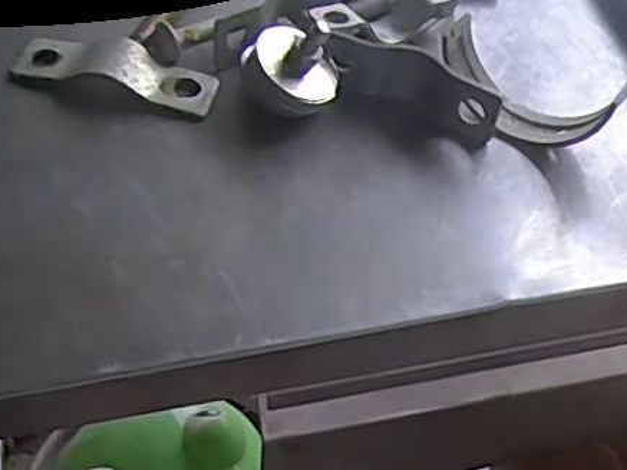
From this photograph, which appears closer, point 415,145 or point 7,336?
point 7,336

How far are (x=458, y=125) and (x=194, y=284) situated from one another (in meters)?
0.108

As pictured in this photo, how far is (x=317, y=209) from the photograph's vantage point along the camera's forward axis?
0.246 m

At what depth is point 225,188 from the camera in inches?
9.87

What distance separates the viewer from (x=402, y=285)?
0.752ft

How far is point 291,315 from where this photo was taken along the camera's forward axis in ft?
0.725

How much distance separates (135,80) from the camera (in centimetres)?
26.7

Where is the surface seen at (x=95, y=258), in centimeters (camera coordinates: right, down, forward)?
(-6.0, 0.7, 22.8)

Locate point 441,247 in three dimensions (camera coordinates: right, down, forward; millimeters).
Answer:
(38, 4, 240)

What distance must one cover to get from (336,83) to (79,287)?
109mm

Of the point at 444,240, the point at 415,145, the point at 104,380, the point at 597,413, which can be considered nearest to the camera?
the point at 104,380

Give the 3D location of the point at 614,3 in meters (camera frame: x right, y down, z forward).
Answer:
(0.124, -0.095, 0.334)

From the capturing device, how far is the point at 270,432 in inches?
11.05

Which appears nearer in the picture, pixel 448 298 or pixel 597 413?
pixel 448 298

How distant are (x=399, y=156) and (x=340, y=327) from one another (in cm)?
7.0

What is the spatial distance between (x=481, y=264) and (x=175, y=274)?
87 mm

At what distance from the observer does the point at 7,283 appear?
0.220 metres

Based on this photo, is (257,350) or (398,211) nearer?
(257,350)

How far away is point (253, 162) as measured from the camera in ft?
0.849

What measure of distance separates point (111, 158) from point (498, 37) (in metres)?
0.155

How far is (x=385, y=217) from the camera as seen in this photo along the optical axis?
247 millimetres

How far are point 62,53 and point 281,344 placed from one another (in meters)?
0.131

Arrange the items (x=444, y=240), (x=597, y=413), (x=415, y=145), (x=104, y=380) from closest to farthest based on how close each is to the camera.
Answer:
(x=104, y=380) → (x=444, y=240) → (x=415, y=145) → (x=597, y=413)
